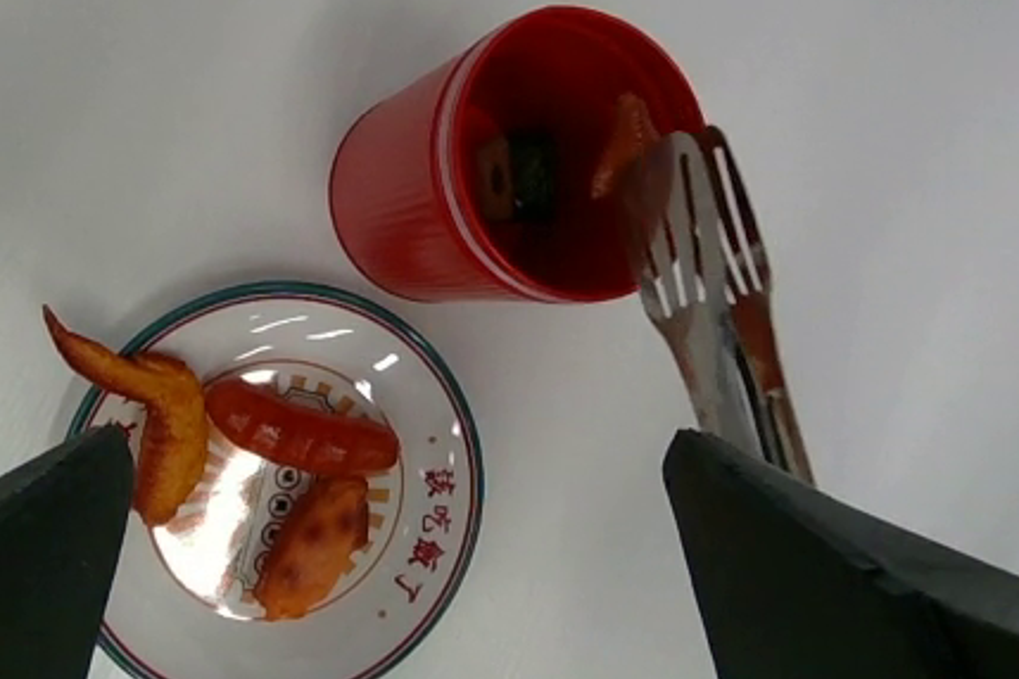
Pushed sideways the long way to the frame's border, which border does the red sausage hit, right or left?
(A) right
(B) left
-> A
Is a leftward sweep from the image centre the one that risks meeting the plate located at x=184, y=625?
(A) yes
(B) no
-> A
